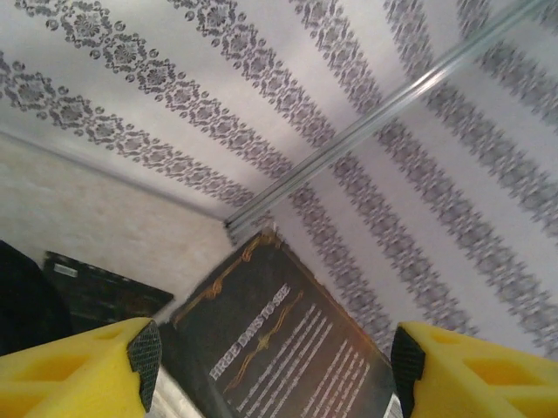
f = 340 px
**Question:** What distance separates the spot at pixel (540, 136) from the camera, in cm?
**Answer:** 66.5 cm

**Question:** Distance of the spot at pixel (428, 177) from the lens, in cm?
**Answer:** 75.3 cm

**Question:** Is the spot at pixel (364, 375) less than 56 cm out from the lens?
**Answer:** Yes

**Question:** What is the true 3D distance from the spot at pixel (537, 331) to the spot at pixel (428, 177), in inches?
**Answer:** 13.7 in

